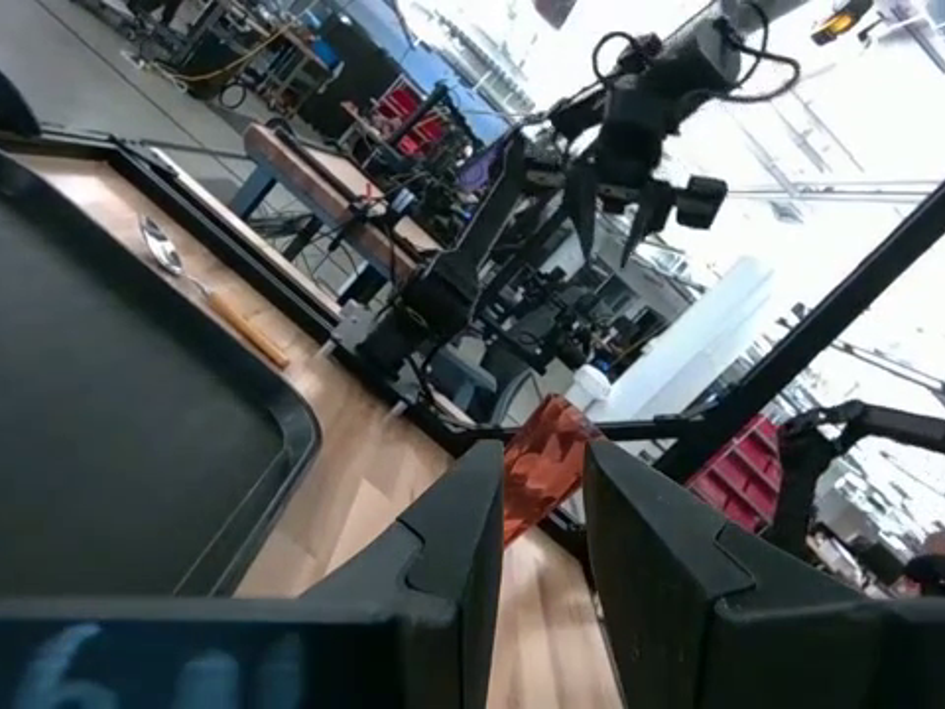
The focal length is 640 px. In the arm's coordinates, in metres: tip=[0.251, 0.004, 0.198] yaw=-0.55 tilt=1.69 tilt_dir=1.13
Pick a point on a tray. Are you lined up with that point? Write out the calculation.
Tray: at (87, 442)
Spot straight below the gripper: below the picture
Offset right in the picture ≈ -0.127 m
Offset up in the picture ≈ 0.230 m
Picture right, in the arm's axes = (cos(yaw), sin(yaw)) = (cos(-0.55), sin(-0.55)) = (0.853, -0.523)
Picture up, in the arm's axes = (-sin(yaw), cos(yaw)) = (0.523, 0.853)
Move = offset right × picture right + offset up × picture up = -0.127 × (0.853, -0.523) + 0.230 × (0.523, 0.853) = (0.012, 0.263) m
New position = tip + move = (0.251, 0.004) + (0.012, 0.263) = (0.263, 0.267) m
Length of the move = √(0.012² + 0.263²) = 0.263 m
Lined up (within 0.02 m)? 0.263 ≥ 0.02, so no
